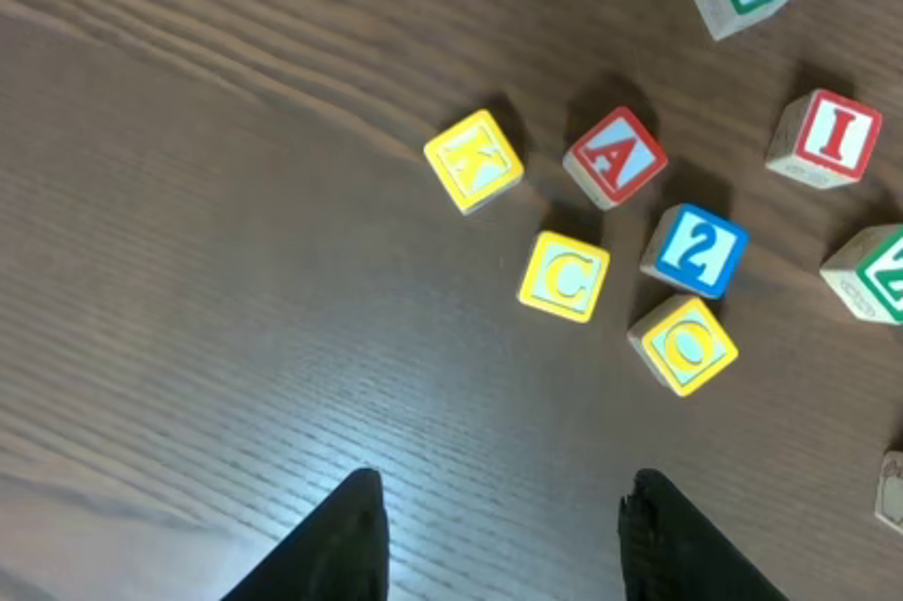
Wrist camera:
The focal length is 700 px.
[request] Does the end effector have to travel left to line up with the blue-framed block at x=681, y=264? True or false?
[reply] false
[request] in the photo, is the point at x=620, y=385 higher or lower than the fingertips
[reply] higher
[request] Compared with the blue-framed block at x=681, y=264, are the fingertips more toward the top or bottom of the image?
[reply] bottom
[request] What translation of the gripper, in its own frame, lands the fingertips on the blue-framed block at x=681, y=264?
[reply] right 73 millimeters, down 49 millimeters and forward 177 millimeters
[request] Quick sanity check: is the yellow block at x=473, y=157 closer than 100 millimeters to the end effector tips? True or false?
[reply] false
